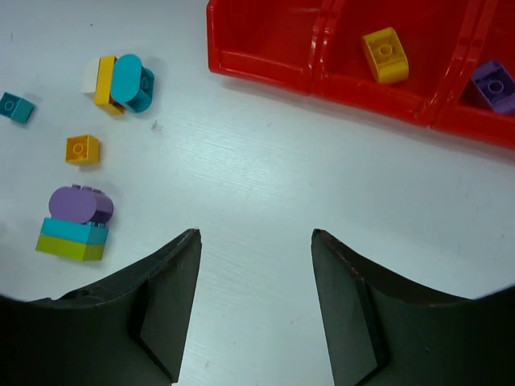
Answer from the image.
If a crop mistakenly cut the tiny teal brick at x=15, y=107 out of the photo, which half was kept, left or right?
Right.
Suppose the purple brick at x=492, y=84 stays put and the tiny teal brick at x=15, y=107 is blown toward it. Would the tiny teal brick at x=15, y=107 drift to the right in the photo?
Yes.
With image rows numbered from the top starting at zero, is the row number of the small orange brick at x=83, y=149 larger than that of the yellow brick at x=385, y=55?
Yes.
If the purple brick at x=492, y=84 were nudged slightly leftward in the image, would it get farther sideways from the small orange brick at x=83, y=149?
No.
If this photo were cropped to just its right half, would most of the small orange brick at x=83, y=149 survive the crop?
No.
